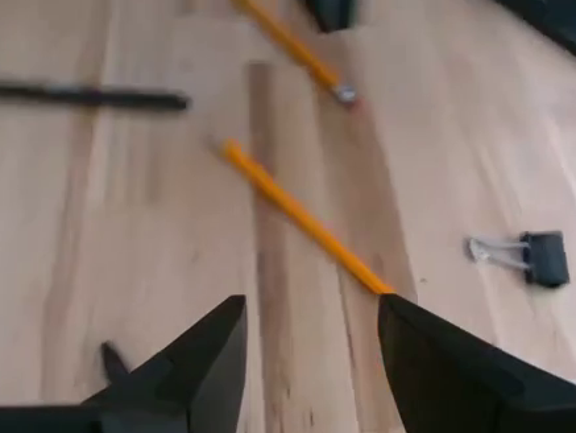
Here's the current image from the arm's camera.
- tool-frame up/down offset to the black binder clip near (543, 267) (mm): down by 47
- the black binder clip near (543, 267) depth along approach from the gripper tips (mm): 128
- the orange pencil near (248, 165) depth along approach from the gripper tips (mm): 143
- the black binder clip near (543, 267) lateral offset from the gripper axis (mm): right by 143
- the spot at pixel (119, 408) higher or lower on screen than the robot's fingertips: lower
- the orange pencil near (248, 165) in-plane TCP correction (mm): left by 27; up by 8
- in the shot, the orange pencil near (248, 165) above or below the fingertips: above
